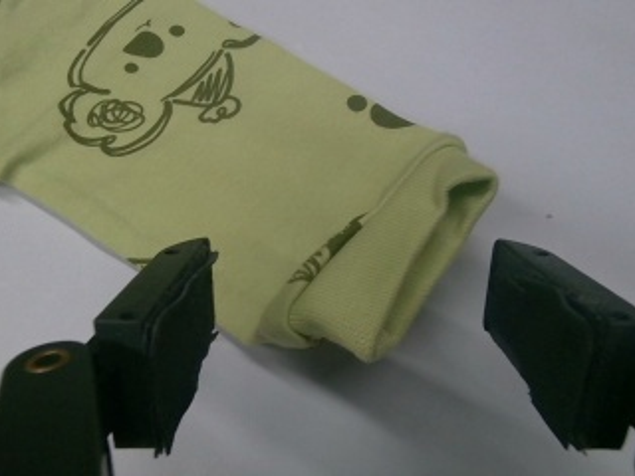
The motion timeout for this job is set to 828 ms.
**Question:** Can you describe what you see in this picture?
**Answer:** A light green piece of clothing with dark cartoon animal drawings and a ribbed cuff lies on a plain pale surface, with two dark gripper fingers open in front of it.

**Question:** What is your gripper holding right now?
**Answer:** Nothing; the jaws are open

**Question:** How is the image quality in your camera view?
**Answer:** Dim and slightly soft

**Question:** How far off is pixel (598, 235) from whoever took this picture in centimeters? Number only.
**Answer:** 13.1

**Question:** Find the depth of the folded-back cuff @ (389, 284). Report lengths in centimeters. Number only.
**Answer:** 10.0

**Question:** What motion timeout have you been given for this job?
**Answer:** The motion timeout is 828 ms.

**Question:** Is pixel (370, 328) at a shallower depth than pixel (254, 409)?
**Answer:** yes

